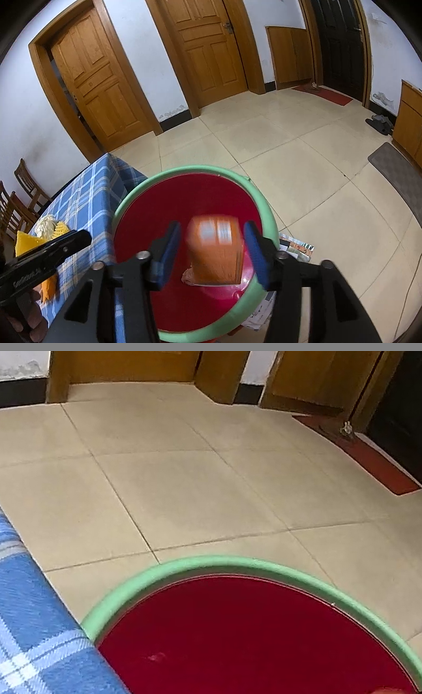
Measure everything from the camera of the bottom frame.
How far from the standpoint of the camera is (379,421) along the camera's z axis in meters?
2.53

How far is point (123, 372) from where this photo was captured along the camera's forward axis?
1.94 meters

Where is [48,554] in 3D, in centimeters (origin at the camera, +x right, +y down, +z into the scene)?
(-39.9, 6.9, 93.1)

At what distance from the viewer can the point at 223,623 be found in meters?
0.29

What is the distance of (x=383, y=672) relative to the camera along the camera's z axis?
256 mm

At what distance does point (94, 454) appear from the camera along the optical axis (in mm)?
1346

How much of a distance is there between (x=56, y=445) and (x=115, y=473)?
10.15 inches

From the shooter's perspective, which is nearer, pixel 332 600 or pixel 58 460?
pixel 332 600

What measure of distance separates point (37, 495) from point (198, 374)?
1.39 metres

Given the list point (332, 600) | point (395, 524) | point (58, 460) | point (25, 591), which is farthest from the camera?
point (395, 524)

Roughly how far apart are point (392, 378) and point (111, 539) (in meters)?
2.27

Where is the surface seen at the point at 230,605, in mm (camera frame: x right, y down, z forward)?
(14, 58, 282)

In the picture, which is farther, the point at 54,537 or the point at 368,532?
the point at 368,532

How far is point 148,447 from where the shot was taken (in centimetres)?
148.0

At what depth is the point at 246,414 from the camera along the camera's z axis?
2064 millimetres

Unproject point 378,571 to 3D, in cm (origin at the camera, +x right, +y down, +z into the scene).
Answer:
(59.2, 14.3, 132.2)

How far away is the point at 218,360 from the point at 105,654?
2076 millimetres

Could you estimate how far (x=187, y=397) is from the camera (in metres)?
2.02

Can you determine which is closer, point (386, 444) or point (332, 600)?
point (332, 600)

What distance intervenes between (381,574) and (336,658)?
1.14 metres

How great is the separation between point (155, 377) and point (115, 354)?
0.29 meters

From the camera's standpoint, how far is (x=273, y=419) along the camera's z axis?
2.14 m

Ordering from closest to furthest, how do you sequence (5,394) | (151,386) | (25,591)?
(25,591) < (5,394) < (151,386)
